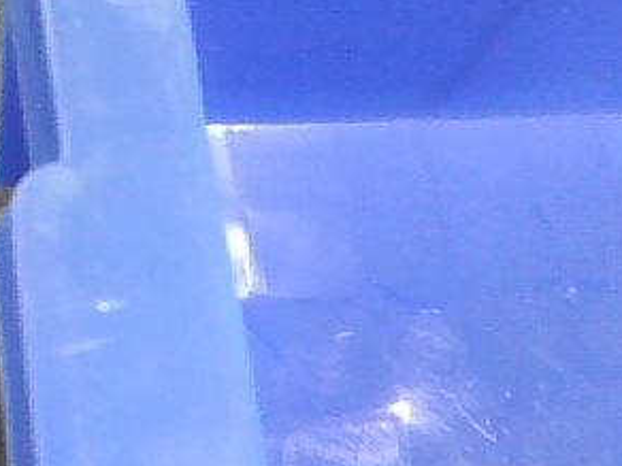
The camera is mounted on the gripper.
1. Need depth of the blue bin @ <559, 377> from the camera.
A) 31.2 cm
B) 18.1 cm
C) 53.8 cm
A
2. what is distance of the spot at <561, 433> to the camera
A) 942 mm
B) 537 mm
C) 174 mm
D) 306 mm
D
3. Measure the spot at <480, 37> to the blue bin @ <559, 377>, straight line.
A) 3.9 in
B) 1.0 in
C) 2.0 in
A
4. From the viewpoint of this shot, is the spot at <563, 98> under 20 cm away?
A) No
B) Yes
A
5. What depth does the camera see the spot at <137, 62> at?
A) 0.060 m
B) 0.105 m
B
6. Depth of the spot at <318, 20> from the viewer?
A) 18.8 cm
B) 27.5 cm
B
